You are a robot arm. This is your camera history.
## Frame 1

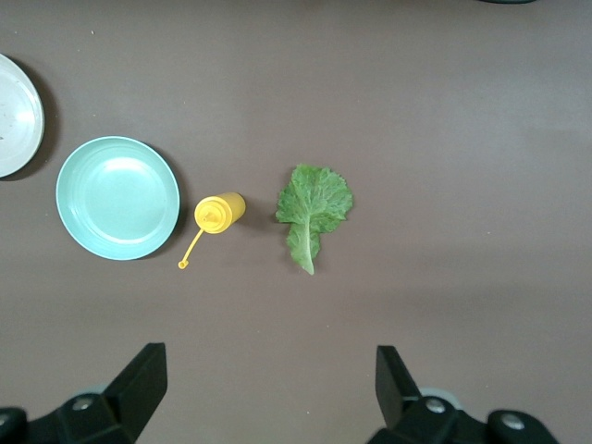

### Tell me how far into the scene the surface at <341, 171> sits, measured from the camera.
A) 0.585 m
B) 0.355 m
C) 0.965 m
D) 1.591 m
A)

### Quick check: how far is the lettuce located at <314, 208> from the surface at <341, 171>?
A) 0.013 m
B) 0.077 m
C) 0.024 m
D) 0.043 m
B)

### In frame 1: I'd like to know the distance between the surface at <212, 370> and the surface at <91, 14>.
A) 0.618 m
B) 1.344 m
A)

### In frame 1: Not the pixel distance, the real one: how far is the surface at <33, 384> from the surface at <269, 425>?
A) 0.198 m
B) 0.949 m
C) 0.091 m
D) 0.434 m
D)

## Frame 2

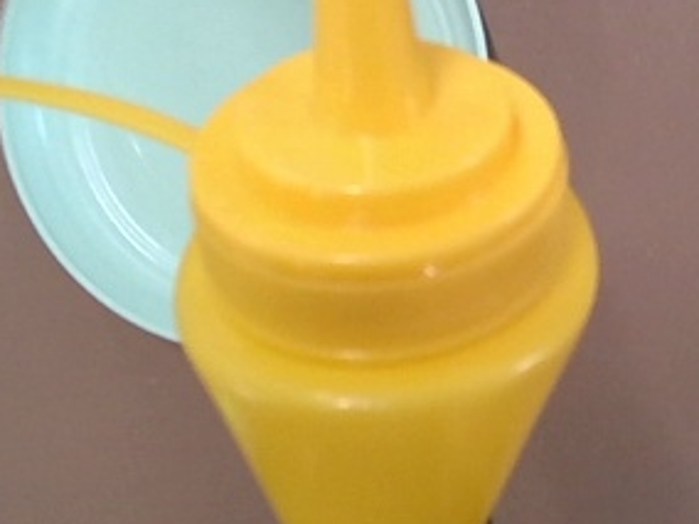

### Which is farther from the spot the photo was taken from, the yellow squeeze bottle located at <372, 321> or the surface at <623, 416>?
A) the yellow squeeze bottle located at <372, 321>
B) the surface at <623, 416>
B)

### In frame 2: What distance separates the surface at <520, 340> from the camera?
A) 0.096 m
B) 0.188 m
A)

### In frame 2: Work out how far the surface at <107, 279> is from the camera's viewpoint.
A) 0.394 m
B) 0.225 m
A)

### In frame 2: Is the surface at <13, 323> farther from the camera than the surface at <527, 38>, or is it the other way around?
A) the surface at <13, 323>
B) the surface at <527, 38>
A)

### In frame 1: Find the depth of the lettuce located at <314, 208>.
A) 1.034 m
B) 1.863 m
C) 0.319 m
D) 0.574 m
D)

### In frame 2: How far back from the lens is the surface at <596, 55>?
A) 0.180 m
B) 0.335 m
B)

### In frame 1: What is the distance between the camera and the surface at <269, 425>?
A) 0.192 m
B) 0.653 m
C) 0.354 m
B)

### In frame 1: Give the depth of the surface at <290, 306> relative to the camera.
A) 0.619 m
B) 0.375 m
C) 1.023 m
A)

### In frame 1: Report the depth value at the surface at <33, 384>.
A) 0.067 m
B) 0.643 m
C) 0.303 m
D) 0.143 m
B)

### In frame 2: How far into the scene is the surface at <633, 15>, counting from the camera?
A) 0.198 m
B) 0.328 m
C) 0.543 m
B)

